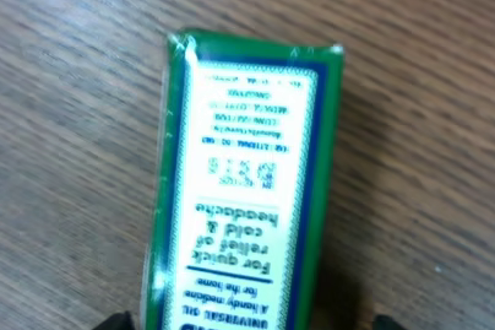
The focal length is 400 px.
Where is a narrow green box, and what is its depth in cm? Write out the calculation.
Pixel: (253, 90)
Edges: (154, 218), (321, 234)
Size in pixels = √((321 - 154)² + (234 - 218)²) = 168 px
Actual size ≈ 3.1 cm
Distance = focal length × actual size / size in pixels = 400 × 3.1 / 168 = 7.4 cm
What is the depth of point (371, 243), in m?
0.097
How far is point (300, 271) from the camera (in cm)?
7.3
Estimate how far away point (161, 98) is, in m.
0.100
